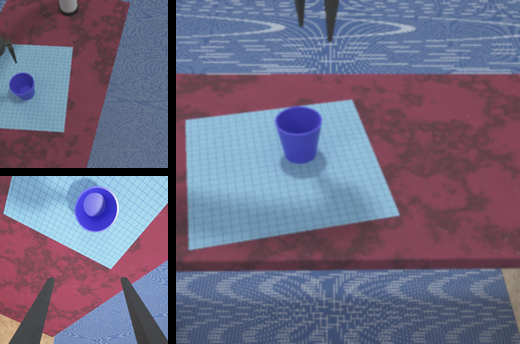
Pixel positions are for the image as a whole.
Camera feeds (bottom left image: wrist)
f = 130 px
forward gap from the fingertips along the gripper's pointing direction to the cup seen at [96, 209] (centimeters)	26.0
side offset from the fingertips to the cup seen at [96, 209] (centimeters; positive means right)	2.7
